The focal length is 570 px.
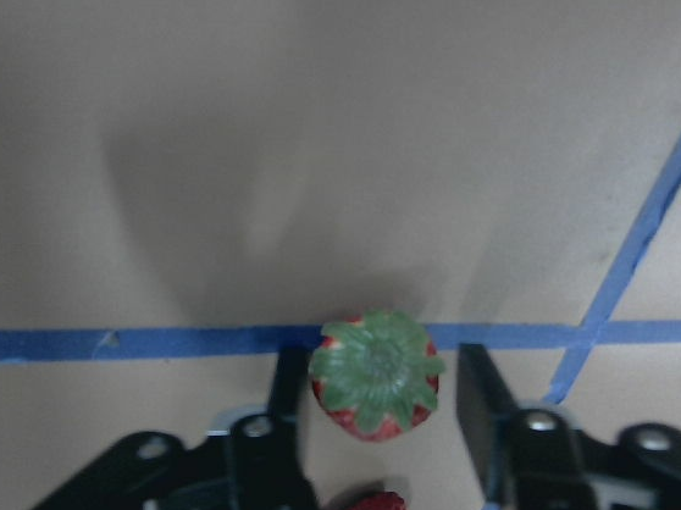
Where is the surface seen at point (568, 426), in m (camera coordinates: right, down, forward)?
(0.045, 0.034, 0.112)

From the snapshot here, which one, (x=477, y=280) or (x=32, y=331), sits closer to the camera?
(x=32, y=331)

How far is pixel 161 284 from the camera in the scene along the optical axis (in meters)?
0.13

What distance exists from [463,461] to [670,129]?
0.411 feet

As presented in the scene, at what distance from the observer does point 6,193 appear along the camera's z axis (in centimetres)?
11.0

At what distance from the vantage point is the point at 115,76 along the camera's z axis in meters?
0.10

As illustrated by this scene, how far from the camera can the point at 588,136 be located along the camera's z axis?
0.14m

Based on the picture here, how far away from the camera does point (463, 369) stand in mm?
144

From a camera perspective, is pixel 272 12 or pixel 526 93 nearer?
pixel 272 12

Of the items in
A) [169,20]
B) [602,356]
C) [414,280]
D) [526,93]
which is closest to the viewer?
[169,20]

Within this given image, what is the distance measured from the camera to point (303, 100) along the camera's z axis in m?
0.11

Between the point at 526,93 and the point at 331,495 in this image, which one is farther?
the point at 331,495

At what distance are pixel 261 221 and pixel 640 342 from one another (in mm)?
136

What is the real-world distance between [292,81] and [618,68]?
2.94 inches

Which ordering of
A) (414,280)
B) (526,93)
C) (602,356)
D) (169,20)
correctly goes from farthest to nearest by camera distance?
(602,356)
(414,280)
(526,93)
(169,20)

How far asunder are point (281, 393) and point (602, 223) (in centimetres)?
9.6

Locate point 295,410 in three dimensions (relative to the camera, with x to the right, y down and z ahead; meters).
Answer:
(-0.009, 0.032, 0.119)

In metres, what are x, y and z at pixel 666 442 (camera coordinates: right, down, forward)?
(0.059, 0.034, 0.104)

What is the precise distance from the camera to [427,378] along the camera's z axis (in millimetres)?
134

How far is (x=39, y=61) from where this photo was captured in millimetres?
98

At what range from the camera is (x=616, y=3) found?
0.12m
